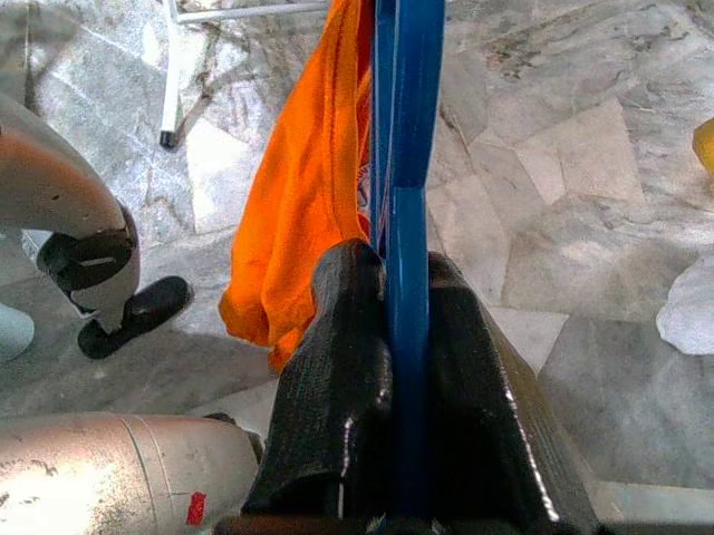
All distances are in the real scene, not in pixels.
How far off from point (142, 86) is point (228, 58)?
199 mm

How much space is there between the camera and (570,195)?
1.024 metres

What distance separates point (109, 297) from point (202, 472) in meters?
0.342

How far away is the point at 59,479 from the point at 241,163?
80.1 cm

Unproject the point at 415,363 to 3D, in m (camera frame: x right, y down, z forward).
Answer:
(0.008, 0.014, 0.063)

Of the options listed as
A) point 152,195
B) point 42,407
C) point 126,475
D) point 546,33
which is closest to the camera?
point 126,475

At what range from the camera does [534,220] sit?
0.981 m

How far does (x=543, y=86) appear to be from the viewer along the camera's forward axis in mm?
1157

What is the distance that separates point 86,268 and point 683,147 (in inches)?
52.56

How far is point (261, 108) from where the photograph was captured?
0.979 metres

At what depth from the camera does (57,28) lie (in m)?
0.989

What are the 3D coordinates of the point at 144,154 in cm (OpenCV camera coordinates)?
(-43.0, -21.7, 89.1)

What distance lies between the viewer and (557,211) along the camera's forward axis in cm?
100.0

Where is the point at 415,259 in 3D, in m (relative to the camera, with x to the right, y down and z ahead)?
(0.008, -0.001, 0.067)

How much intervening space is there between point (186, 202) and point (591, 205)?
875 millimetres

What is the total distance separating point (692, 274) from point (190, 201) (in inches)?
40.87

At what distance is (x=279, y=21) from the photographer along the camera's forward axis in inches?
43.16

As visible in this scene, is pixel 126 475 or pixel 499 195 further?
pixel 499 195

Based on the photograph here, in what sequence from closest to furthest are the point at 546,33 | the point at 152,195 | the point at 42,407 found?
the point at 42,407 < the point at 152,195 < the point at 546,33

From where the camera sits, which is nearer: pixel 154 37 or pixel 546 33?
pixel 154 37

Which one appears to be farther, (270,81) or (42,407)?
(270,81)

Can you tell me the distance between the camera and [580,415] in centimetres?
82.4

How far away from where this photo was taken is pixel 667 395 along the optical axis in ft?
2.841
